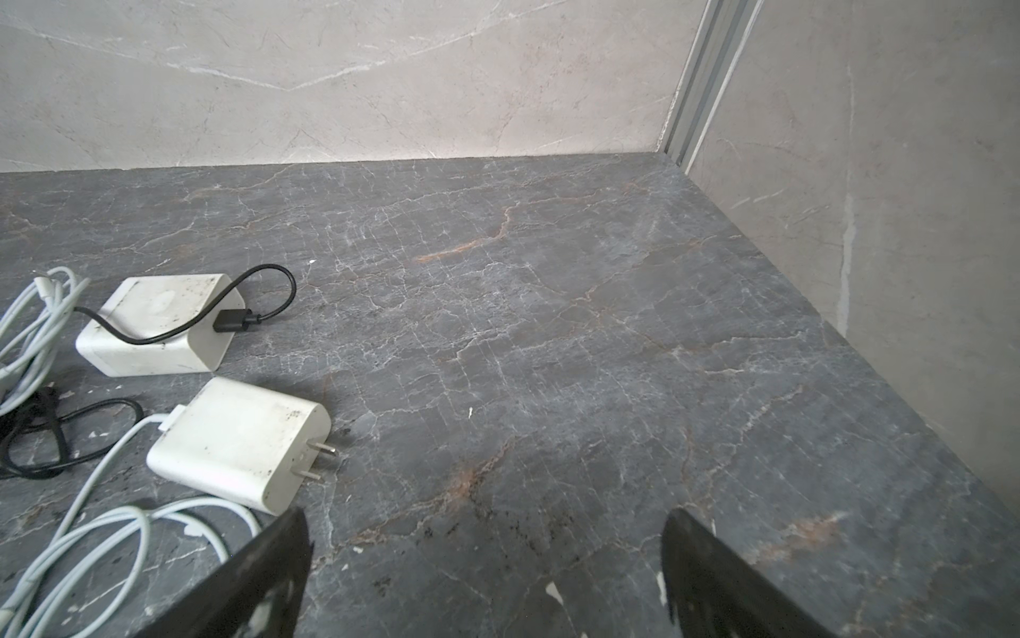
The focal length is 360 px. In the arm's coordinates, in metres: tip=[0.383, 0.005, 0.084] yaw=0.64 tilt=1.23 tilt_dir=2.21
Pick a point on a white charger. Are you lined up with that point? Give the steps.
White charger: at (239, 446)
Going straight down, the gripper lands at: (478, 583)
Error right in the image ≈ -0.108 m
Error up in the image ≈ 0.043 m
Image right, in the arm's axes = (cos(yaw), sin(yaw)) = (cos(0.64), sin(0.64)) = (0.802, 0.597)
Image up, in the arm's axes = (-sin(yaw), cos(yaw)) = (-0.597, 0.802)
Move = error right × image right + error up × image up = -0.108 × (0.802, 0.597) + 0.043 × (-0.597, 0.802) = (-0.112, -0.030) m
Target = tip + move = (0.383, 0.005) + (-0.112, -0.030) = (0.271, -0.025) m
Distance to move = √((-0.112)² + (-0.030)²) = 0.116 m
Lined up (within 0.02 m)? 0.116 ≥ 0.02, so no
